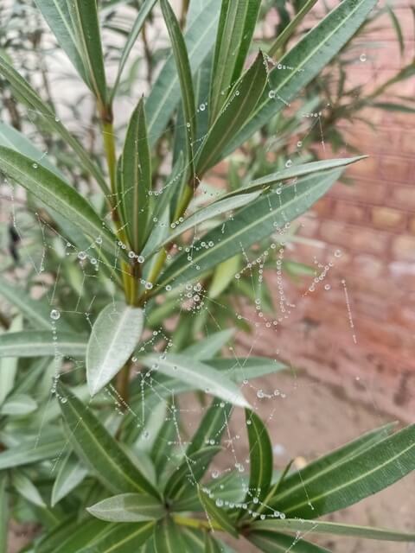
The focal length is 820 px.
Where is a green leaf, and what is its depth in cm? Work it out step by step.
Pixel: (247, 228)
Edges: (156, 287), (339, 169)
Span in the image = √((339 - 156)² + (287 - 169)²) = 218 px
True span ≈ 12.0 cm
Depth = focal length · true span / span in the image = 820 · 12.0 / 218 = 45.1 cm
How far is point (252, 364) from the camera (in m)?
0.538
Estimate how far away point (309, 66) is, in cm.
40.9
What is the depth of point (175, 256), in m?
0.463
